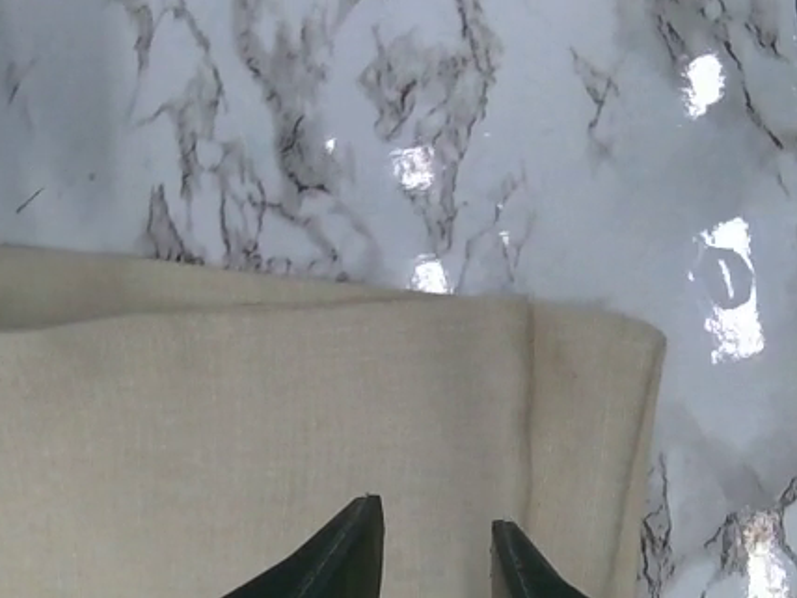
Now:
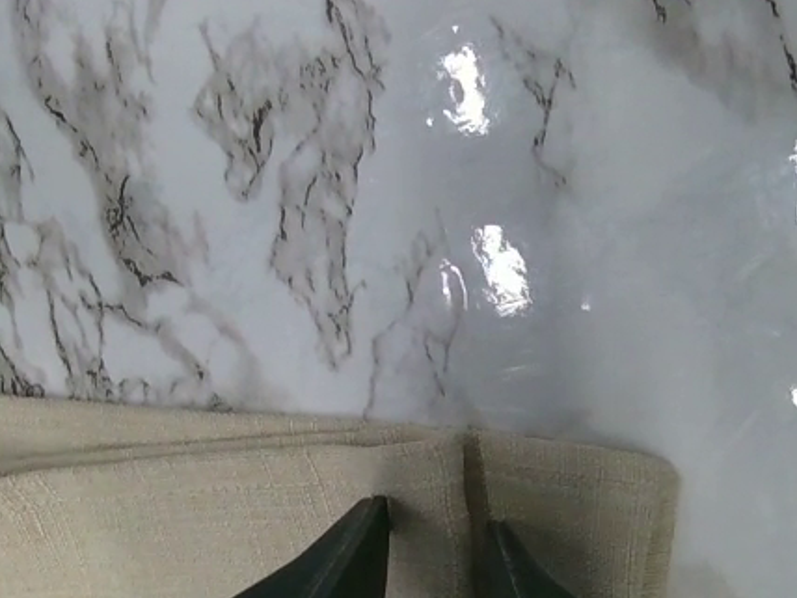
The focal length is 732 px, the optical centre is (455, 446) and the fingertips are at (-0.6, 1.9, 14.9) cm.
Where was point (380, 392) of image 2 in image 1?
[468, 277]
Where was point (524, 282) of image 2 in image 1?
[575, 212]
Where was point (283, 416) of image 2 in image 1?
[394, 288]
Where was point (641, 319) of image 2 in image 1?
[649, 239]
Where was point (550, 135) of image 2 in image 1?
[600, 122]
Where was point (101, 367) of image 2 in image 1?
[255, 248]
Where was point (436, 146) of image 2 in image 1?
[525, 120]
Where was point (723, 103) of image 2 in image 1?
[705, 115]
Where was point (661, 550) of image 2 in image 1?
[652, 391]
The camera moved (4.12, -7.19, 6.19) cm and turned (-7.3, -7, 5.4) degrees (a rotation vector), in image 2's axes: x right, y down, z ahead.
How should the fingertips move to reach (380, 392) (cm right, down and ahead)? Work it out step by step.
Same point in image 1: (468, 277)
Lens distortion: small
Without the rotation = (468, 277) rotated by (7.3, 7, -5.4) degrees = (539, 168)
Disparity in y = 168 − 392 = -224 px
Pixels from centre = 168 − 446 = -278 px
Depth = (focal length × move down − pixels from centre × move ahead) / disparity = (732 × (-7.19) − (-278) × 6.19) / (-224) = (-5263.08 − (-1720.82)) / (-224) = -3542.26 / (-224) = 15.8 cm
Right of the camera = (x − centre x) × depth / focal length = (380 − 455) × 15.8 / 732 = -1.6 cm
Down from the camera = (y − centre y) × depth / focal length = (392 − 446) × 15.8 / 732 = -1.2 cm
Offset = (right, down, depth) − fingertips = (-1.6, -1.2, 15.8) − (-0.6, 1.9, 14.9) = (-1.0, -3.1, 0.9) cm
Is that point where the fingertips would close? no
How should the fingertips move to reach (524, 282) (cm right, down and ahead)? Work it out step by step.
Same point in image 1: (575, 212)
Lens distortion: small
Without the rotation = (575, 212) rotated by (7.3, 7, -5.4) degrees = (649, 80)
Disparity in y = 80 − 282 = -202 px
Pixels from centre = 80 − 446 = -366 px
Depth = (focal length × move down − pixels from centre × move ahead) / disparity = (732 × (-7.19) − (-366) × 6.19) / (-202) = (-5263.08 − (-2265.54)) / (-202) = -2997.54 / (-202) = 14.8 cm
Right of the camera = (x − centre x) × depth / focal length = (524 − 455) × 14.8 / 732 = 1.4 cm
Down from the camera = (y − centre y) × depth / focal length = (282 − 446) × 14.8 / 732 = -3.3 cm
Offset = (right, down, depth) − fingertips = (1.4, -3.3, 14.8) − (-0.6, 1.9, 14.9) = (2.0, -5.2, -0.1) cm
Is that point where the fingertips would close? no
